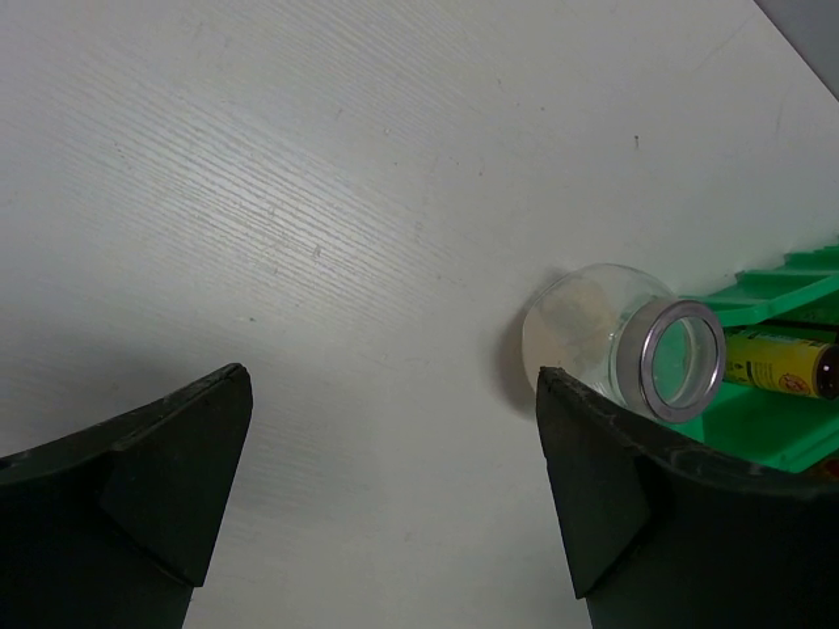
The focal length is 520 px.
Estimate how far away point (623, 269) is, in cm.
30.8
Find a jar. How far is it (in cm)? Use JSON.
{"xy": [645, 346], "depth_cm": 26.2}
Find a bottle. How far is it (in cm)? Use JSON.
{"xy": [764, 361], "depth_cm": 36.0}
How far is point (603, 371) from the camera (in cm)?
28.1
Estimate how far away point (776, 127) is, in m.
0.449
